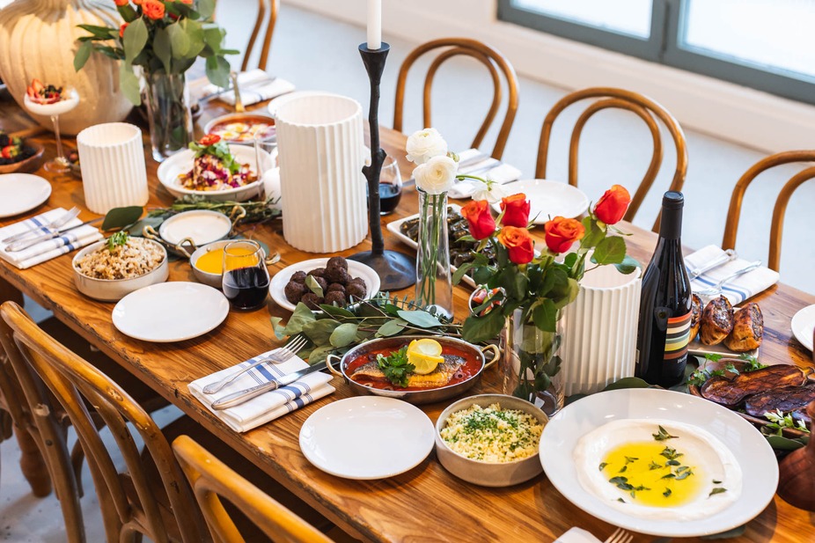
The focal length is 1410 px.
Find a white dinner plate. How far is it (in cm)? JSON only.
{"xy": [661, 409], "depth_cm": 181.4}
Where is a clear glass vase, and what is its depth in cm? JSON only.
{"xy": [433, 254], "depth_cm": 198.1}
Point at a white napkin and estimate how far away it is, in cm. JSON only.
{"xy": [267, 400], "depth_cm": 186.3}
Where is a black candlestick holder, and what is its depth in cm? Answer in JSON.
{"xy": [378, 257], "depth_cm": 220.2}
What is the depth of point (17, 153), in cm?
258.3
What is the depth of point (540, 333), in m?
1.789
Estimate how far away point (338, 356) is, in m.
1.944
